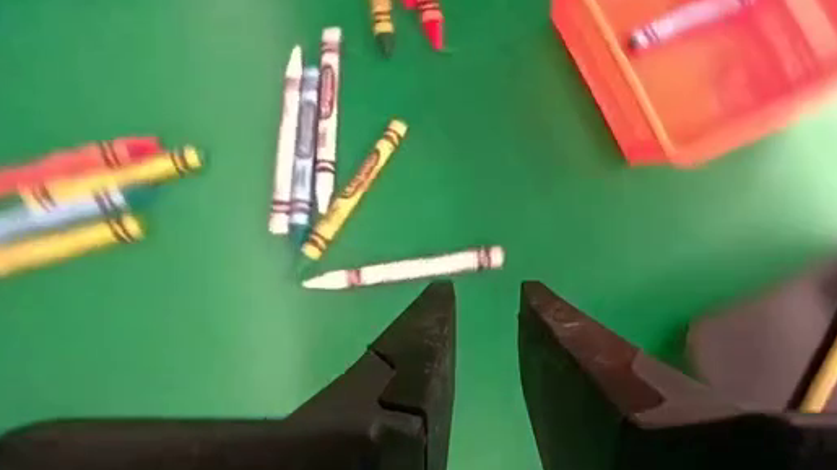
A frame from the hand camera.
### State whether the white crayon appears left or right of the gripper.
left

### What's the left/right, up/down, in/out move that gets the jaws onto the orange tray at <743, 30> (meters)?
0.154 meters right / 0.052 meters up / 0.214 meters forward

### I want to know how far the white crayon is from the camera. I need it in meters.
roughly 0.251 meters

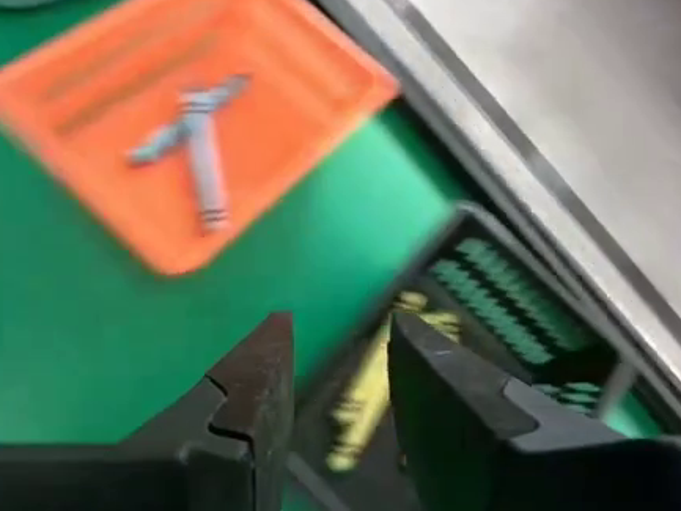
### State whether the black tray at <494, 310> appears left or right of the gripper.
right

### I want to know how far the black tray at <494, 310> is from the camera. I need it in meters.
roughly 0.273 meters

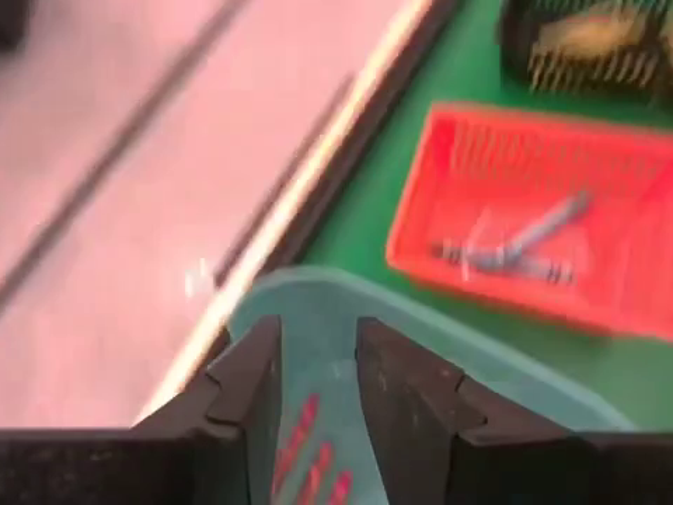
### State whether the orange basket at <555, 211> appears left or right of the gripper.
right

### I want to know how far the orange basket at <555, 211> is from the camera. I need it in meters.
roughly 0.296 meters

